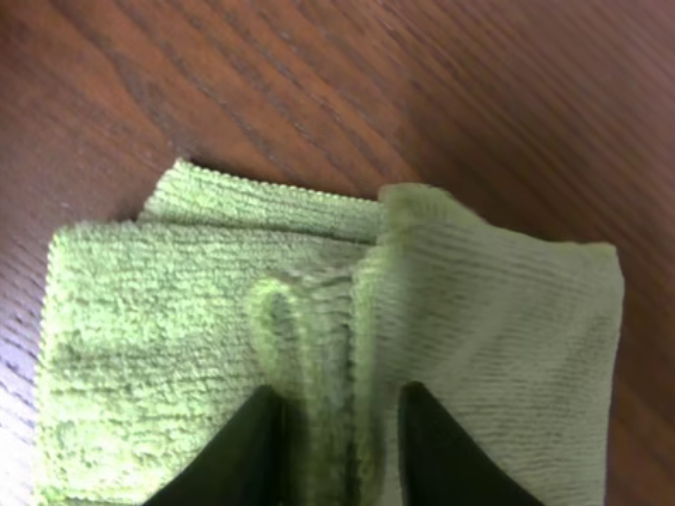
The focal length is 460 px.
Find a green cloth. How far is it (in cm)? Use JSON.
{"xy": [312, 293], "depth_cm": 11.2}
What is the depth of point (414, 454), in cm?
7.7
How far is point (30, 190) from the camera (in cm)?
13.8
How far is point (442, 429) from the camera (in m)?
0.07
